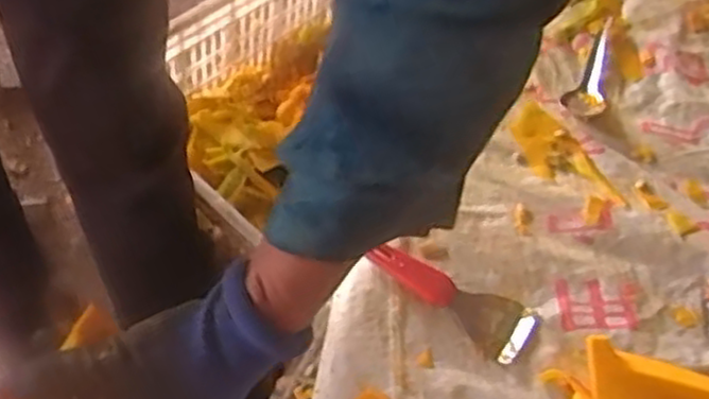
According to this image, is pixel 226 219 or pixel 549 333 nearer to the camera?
pixel 549 333

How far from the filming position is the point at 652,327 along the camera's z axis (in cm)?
64.9

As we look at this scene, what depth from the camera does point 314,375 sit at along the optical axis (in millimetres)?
618

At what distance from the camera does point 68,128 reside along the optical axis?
1.963 feet

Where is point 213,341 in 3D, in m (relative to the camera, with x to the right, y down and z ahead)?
(-0.065, 0.065, 0.342)

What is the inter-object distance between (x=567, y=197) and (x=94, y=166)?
1.400 feet

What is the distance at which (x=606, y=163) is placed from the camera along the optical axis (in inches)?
29.94

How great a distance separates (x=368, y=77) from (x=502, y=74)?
0.059 meters

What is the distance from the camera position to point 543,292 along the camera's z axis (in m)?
0.666

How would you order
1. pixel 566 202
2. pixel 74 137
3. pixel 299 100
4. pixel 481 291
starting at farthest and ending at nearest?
1. pixel 299 100
2. pixel 566 202
3. pixel 481 291
4. pixel 74 137

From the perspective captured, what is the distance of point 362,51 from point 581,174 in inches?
18.70

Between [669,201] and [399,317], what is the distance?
0.932ft

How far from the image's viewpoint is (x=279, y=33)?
1.115 metres

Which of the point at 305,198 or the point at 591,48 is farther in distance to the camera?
the point at 591,48

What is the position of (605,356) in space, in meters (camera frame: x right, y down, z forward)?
(0.193, 0.123, 0.605)

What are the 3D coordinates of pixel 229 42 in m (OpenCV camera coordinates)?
(-0.169, -0.206, 1.028)

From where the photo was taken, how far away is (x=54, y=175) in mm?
1177

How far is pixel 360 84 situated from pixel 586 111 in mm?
525

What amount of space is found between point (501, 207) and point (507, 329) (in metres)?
0.126

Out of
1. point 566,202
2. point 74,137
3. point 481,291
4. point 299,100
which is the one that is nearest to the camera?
point 74,137

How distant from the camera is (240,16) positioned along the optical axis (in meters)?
0.999

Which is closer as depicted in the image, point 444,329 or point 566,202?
point 444,329

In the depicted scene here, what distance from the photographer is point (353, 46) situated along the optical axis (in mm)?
335
